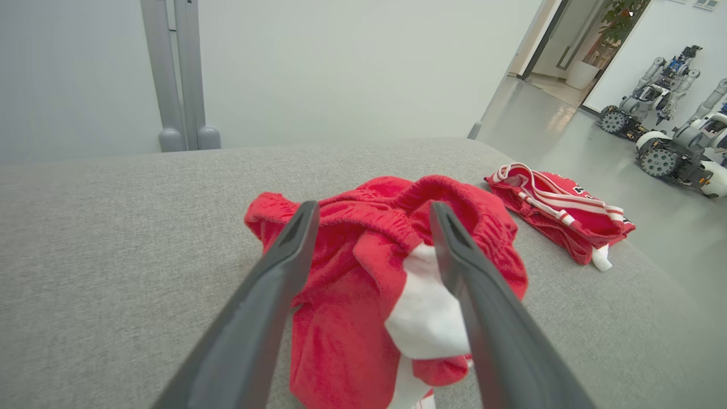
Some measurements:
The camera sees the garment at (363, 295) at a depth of 13.4 centimetres.
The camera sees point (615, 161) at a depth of 260.1 centimetres.
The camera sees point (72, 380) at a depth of 12.6 centimetres.
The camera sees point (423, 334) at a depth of 9.4 centimetres.
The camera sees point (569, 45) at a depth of 374.0 centimetres.
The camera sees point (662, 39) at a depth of 280.0 centimetres.
